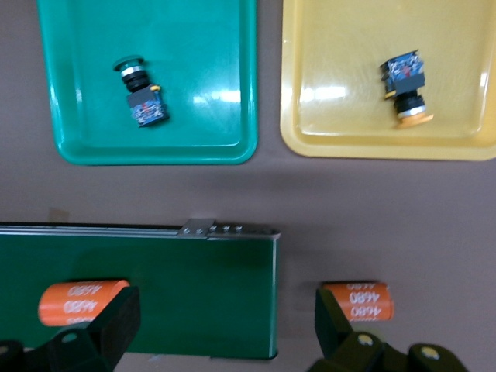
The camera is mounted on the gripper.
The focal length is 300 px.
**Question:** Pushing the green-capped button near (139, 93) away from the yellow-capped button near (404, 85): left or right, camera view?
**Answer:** left

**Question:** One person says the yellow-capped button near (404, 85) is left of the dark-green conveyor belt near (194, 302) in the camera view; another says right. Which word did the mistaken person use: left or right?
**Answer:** left

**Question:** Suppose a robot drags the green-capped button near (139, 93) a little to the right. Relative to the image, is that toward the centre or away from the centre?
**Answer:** toward the centre

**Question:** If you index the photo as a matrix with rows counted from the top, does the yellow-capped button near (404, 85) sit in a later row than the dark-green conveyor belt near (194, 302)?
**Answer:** no

